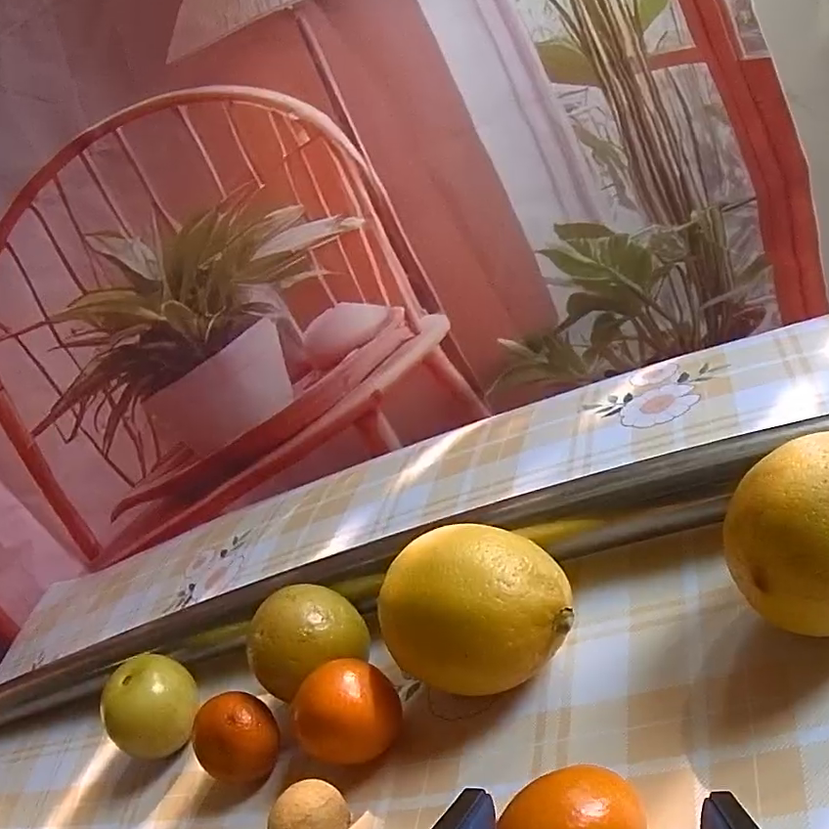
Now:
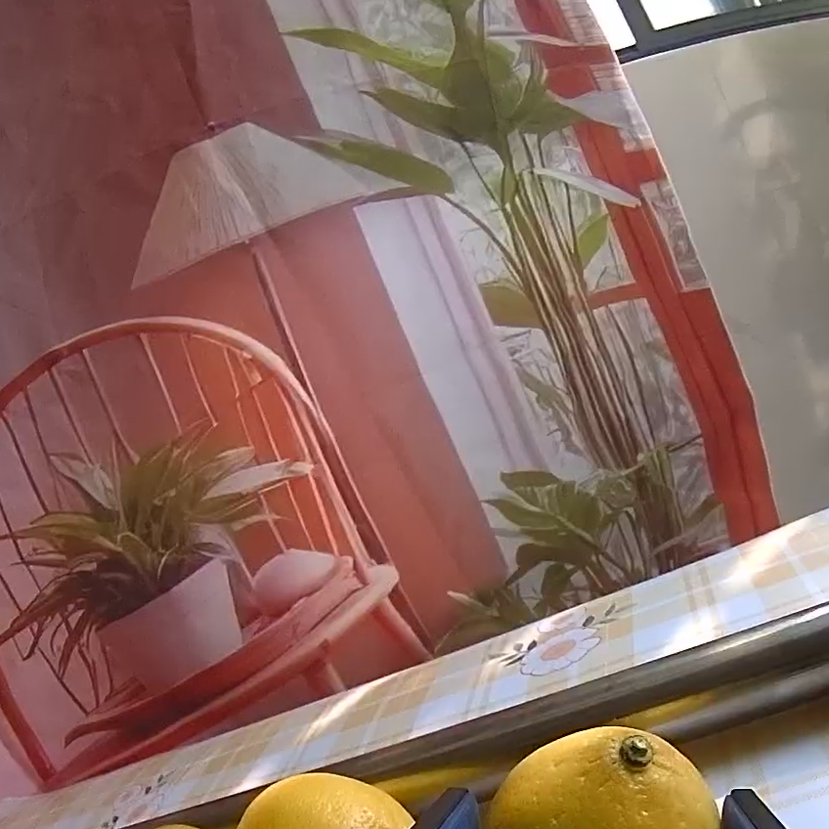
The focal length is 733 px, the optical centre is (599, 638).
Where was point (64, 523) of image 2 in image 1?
[103, 301]
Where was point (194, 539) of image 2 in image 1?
[241, 300]
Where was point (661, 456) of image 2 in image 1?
[714, 215]
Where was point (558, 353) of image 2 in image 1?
[615, 111]
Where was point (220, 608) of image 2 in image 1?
[270, 365]
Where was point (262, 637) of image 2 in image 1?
[313, 391]
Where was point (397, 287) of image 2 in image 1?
[451, 45]
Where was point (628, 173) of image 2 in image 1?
out of view
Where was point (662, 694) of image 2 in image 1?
hidden
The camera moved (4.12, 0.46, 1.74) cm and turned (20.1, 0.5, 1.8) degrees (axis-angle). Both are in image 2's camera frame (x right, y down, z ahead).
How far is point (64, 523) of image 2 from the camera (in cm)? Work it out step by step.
Same point in image 1: (103, 301)
Lens distortion: too large to triangulate
Estimated depth ≈ 51.4 cm
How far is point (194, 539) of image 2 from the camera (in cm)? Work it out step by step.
Same point in image 1: (241, 300)
Lens distortion: too large to triangulate
Estimated depth ≈ 58.3 cm
